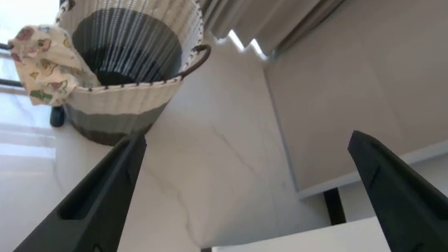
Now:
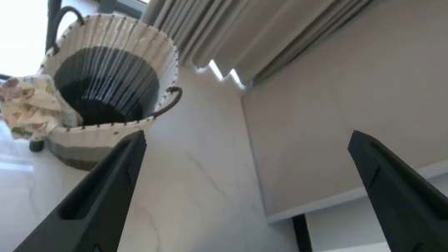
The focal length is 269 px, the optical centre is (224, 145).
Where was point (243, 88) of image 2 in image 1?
[265, 59]
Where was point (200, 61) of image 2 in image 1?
[220, 32]
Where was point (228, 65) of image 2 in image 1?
[249, 34]
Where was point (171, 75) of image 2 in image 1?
[196, 35]
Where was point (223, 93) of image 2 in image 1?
[244, 65]
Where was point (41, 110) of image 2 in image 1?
[59, 67]
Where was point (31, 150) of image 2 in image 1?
[52, 124]
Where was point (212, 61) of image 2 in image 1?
[232, 31]
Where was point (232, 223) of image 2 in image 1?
[262, 199]
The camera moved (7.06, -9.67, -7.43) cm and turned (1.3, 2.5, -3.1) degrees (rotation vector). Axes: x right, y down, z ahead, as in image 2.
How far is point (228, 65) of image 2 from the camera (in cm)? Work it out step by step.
Match in image 1: (249, 34)
Lens distortion: small
Without the rotation = (249, 34) rotated by (-1.3, -2.5, 3.1) degrees = (243, 43)
Parallax in y = 43 - 65 = -22 px
Pixels from centre = 43 - 145 = -102 px
Depth = (focal length * move down - pixels from centre * move ahead) / parallax = (269 * (-9.67) - (-102) * (-7.43)) / (-22) = (-2601.23 - 757.86) / (-22) = -3359.09 / (-22) = 152.7 cm
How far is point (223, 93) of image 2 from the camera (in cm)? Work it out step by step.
Match in image 1: (244, 65)
Lens distortion: small
Without the rotation = (244, 65) rotated by (-1.3, -2.5, 3.1) degrees = (236, 73)
Parallax in y = 73 - 93 = -20 px
Pixels from centre = 73 - 145 = -72 px
Depth = (focal length * move down - pixels from centre * move ahead) / parallax = (269 * (-9.67) - (-72) * (-7.43)) / (-20) = (-2601.23 - 534.96) / (-20) = -3136.19 / (-20) = 156.8 cm
